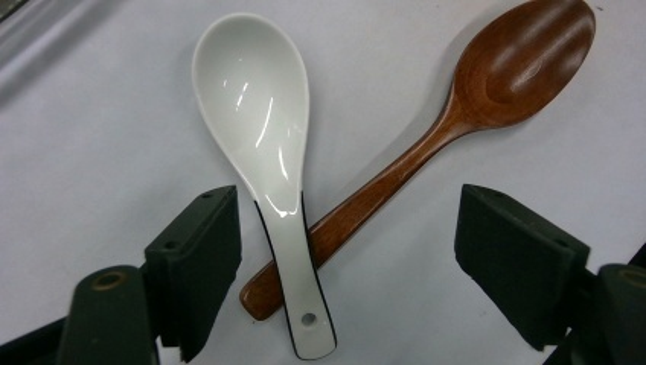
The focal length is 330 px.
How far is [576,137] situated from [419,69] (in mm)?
79

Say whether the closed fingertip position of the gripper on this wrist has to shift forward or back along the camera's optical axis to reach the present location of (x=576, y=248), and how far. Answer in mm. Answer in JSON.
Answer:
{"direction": "back", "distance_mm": 48}

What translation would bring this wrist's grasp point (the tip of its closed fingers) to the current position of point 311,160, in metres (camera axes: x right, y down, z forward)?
(-0.014, -0.017, 0.027)

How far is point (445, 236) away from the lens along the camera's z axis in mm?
143

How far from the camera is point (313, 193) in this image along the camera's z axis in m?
0.139

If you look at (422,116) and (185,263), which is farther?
(422,116)

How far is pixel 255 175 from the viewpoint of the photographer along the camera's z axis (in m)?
0.130

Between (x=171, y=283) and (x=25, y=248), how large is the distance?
0.359 feet

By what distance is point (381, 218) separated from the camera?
0.141 m

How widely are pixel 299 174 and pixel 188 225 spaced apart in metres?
0.061

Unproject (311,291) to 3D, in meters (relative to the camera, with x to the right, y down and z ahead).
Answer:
(-0.004, 0.042, 0.128)

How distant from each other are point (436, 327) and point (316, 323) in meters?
0.053

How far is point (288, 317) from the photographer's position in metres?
0.129

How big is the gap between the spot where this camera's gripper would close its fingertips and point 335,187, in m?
0.028

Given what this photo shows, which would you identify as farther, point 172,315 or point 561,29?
point 561,29

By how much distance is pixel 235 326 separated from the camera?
0.134m

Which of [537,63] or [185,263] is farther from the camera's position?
[537,63]

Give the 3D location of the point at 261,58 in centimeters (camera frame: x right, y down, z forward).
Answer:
(-2.4, -4.8, 12.8)

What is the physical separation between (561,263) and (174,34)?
0.153 meters

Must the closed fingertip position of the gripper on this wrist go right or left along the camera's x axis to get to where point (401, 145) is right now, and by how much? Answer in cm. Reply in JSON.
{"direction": "right", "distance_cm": 2.5}

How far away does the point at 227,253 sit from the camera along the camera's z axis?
0.289ft

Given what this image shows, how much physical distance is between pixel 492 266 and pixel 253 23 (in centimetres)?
11.0

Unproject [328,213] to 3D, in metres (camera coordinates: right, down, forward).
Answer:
(0.002, 0.013, 0.136)

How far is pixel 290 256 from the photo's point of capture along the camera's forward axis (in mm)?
126

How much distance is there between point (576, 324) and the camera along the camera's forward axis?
6.5 cm
